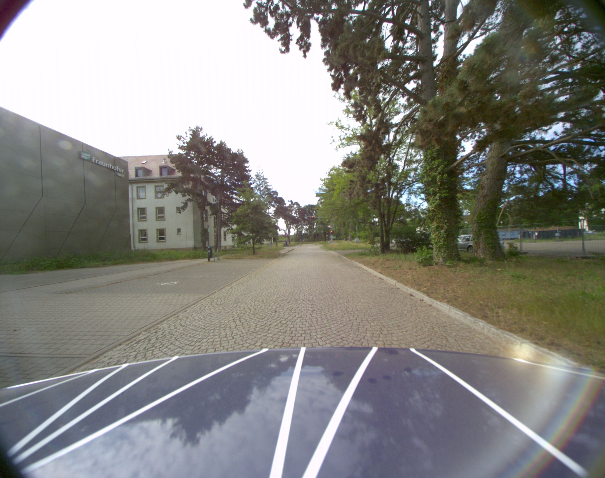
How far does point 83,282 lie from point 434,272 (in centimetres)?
1499

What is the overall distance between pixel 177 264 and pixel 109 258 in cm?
474

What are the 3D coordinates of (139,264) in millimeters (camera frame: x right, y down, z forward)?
(-12983, 1800, 16795)

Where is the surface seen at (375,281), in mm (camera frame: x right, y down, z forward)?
(2904, 1610, 8632)

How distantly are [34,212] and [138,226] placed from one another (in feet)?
69.7

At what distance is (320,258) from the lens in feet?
61.3

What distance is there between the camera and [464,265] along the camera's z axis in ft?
25.7

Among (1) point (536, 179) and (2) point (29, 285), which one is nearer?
(2) point (29, 285)

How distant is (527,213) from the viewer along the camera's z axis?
42.1 feet

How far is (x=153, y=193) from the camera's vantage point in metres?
33.6

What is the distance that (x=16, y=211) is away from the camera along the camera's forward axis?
13291 mm

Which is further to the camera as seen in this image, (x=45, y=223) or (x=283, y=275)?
(x=45, y=223)

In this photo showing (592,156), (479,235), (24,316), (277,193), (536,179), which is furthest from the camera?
(277,193)

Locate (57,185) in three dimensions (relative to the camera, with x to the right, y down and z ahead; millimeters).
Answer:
(-17914, -4079, 15436)

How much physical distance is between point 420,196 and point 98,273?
17.1 meters

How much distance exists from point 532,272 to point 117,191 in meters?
29.3

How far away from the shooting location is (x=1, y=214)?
41.4ft

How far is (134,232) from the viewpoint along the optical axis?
3374cm

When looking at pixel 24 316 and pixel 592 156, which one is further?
pixel 592 156

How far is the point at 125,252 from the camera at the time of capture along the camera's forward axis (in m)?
18.4

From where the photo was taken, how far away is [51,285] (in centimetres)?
916

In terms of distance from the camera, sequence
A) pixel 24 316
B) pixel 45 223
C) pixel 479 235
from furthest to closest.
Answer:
pixel 45 223 → pixel 479 235 → pixel 24 316

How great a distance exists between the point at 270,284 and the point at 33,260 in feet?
50.0
